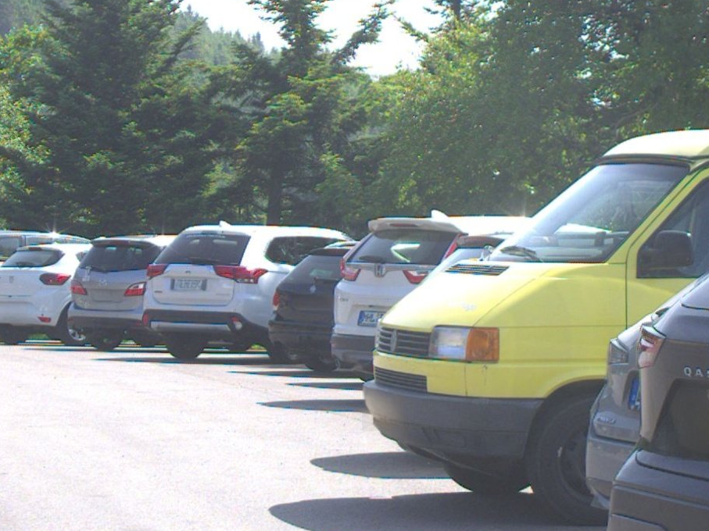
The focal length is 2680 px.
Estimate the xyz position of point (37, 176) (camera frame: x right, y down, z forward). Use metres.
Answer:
(-6.21, -1.73, 52.31)

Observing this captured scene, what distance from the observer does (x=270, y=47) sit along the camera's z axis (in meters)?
52.5

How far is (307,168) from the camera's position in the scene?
5232cm

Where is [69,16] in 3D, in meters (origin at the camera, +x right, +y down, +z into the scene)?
(-5.75, -5.00, 53.97)

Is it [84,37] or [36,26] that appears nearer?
[84,37]

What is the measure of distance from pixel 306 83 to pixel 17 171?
272 inches

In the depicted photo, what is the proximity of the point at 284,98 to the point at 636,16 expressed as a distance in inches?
751

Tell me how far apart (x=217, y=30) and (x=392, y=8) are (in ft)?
11.7

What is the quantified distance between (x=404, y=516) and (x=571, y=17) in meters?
22.6

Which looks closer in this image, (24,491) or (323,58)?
(24,491)

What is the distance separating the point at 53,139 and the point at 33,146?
7.35m

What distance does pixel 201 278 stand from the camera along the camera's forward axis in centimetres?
3229

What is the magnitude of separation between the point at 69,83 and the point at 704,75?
70.8ft

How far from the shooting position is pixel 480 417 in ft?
42.2

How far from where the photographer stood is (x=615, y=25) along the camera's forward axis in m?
35.2

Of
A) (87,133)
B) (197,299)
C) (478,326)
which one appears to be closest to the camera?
(478,326)

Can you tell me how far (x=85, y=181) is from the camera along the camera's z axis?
54.2 metres

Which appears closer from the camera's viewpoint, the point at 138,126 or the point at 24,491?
the point at 24,491

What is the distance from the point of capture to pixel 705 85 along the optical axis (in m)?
34.6

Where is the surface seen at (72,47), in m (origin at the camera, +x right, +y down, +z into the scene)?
(-6.43, -4.95, 60.87)

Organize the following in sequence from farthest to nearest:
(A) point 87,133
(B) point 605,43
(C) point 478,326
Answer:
(A) point 87,133 > (B) point 605,43 > (C) point 478,326

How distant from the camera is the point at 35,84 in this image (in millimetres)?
60224

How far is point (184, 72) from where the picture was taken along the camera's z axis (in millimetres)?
53624
